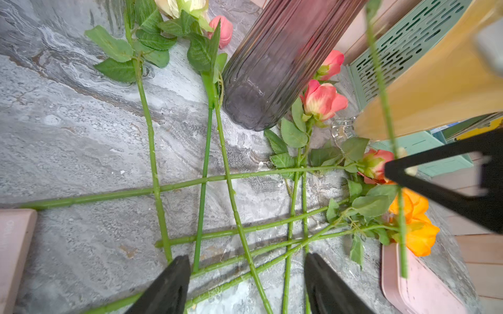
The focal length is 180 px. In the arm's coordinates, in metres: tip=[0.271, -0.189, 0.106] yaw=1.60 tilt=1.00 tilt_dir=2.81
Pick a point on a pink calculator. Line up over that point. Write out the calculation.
Pink calculator: at (420, 295)
Spot straight below the gripper: (201, 255)
Offset right in the image ≈ 0.324 m
Offset up in the image ≈ -0.055 m
Image right, in the arm's axes = (cos(yaw), sin(yaw)) = (cos(1.60), sin(1.60)) = (-0.029, 1.000)
Image up, in the arm's axes = (-sin(yaw), cos(yaw)) = (-1.000, -0.029)
Move = offset right × image right + offset up × image up = 0.324 × (-0.029, 1.000) + (-0.055) × (-1.000, -0.029) = (0.046, 0.326) m
Target = tip + move = (0.271, -0.189) + (0.046, 0.326) = (0.317, 0.137) m
Length of the move = √(0.046² + 0.326²) = 0.329 m
Already lined up (within 0.02 m)? 0.329 ≥ 0.02, so no
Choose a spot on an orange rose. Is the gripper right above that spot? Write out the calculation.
Orange rose: at (421, 231)
Spot straight below the gripper: (201, 255)
Offset right in the image ≈ 0.341 m
Offset up in the image ≈ 0.026 m
Image right, in the arm's axes = (cos(yaw), sin(yaw)) = (cos(1.60), sin(1.60)) = (-0.029, 1.000)
Image up, in the arm's axes = (-sin(yaw), cos(yaw)) = (-1.000, -0.029)
Move = offset right × image right + offset up × image up = 0.341 × (-0.029, 1.000) + 0.026 × (-1.000, -0.029) = (-0.036, 0.340) m
Target = tip + move = (0.271, -0.189) + (-0.036, 0.340) = (0.235, 0.151) m
Length of the move = √((-0.036)² + 0.340²) = 0.342 m
Lined up (within 0.02 m)? 0.342 ≥ 0.02, so no
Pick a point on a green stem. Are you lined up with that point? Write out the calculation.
Green stem: at (217, 111)
Spot straight below the gripper: (201, 255)
Offset right in the image ≈ -0.005 m, after correcting for the viewing angle (in raw pixels, the point is right of the landing spot)
Offset up in the image ≈ 0.137 m
Image right, in the arm's axes = (cos(yaw), sin(yaw)) = (cos(1.60), sin(1.60)) = (-0.029, 1.000)
Image up, in the arm's axes = (-sin(yaw), cos(yaw)) = (-1.000, -0.029)
Move = offset right × image right + offset up × image up = -0.005 × (-0.029, 1.000) + 0.137 × (-1.000, -0.029) = (-0.137, -0.009) m
Target = tip + move = (0.271, -0.189) + (-0.137, -0.009) = (0.134, -0.198) m
Length of the move = √((-0.137)² + (-0.009)²) = 0.137 m
Lined up (within 0.02 m)? 0.137 ≥ 0.02, so no
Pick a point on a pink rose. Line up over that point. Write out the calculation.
Pink rose: at (322, 100)
Spot straight below the gripper: (201, 255)
Offset right in the image ≈ 0.155 m
Offset up in the image ≈ 0.202 m
Image right, in the arm's axes = (cos(yaw), sin(yaw)) = (cos(1.60), sin(1.60)) = (-0.029, 1.000)
Image up, in the arm's axes = (-sin(yaw), cos(yaw)) = (-1.000, -0.029)
Move = offset right × image right + offset up × image up = 0.155 × (-0.029, 1.000) + 0.202 × (-1.000, -0.029) = (-0.206, 0.149) m
Target = tip + move = (0.271, -0.189) + (-0.206, 0.149) = (0.065, -0.040) m
Length of the move = √((-0.206)² + 0.149²) = 0.254 m
Already lined up (within 0.02 m)? 0.254 ≥ 0.02, so no
